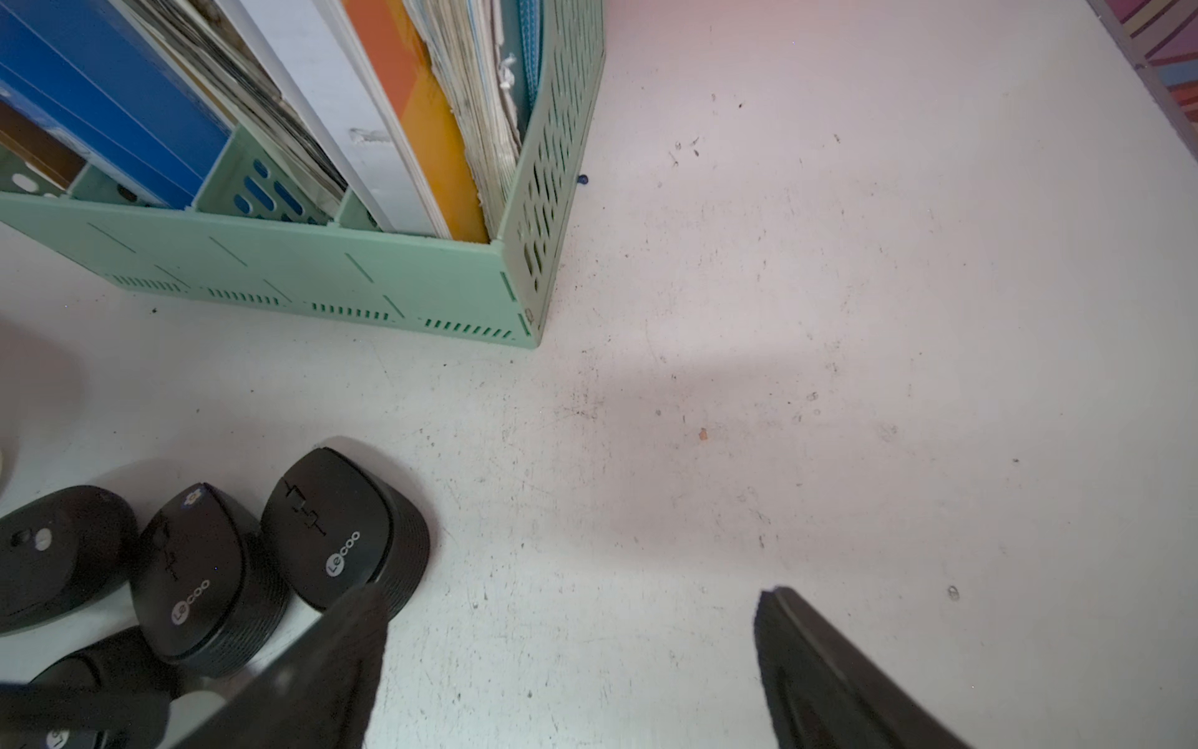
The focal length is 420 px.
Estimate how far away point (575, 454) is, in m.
0.235
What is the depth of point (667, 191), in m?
0.293
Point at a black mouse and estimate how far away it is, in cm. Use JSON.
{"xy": [343, 528], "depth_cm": 20.5}
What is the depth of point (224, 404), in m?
0.269
